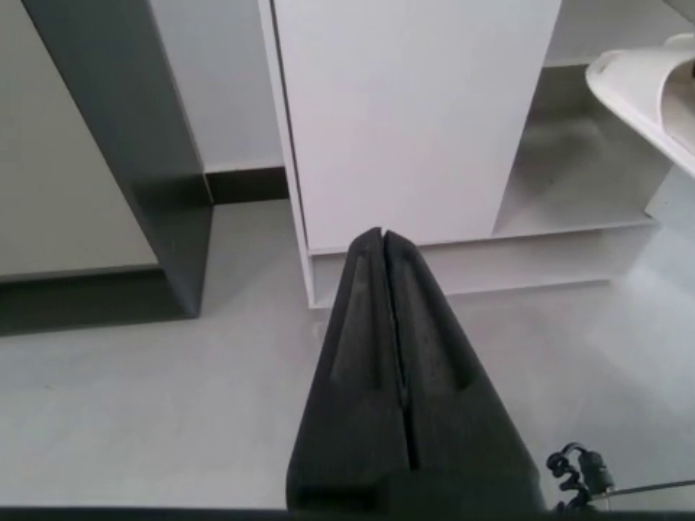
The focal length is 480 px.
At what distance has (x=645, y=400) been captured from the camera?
61.6 cm

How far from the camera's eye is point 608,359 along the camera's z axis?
0.648 m

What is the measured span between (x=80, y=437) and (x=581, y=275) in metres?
0.730

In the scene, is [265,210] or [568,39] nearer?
[568,39]

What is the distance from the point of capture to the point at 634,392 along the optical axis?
621 millimetres

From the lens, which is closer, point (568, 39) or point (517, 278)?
point (568, 39)

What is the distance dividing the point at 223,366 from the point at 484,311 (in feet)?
1.259

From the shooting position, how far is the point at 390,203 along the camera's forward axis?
21.99 inches

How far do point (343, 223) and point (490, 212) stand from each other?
0.179m

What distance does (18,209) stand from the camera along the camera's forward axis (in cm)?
51.4

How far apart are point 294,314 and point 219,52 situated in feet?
1.271

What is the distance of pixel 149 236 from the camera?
22.40 inches

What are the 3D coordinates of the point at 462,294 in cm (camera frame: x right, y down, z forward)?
(17.4, 5.2, 71.8)

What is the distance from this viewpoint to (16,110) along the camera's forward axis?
430 mm

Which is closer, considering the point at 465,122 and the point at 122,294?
the point at 465,122

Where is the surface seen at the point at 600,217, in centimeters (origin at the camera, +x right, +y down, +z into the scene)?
(33.2, -5.6, 62.1)

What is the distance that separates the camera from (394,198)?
0.553 metres

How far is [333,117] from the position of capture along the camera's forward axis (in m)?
0.467

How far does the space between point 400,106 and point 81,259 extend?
0.428 m

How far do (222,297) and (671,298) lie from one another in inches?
26.67

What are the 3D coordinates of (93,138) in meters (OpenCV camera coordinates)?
(-0.249, -0.120, 0.461)
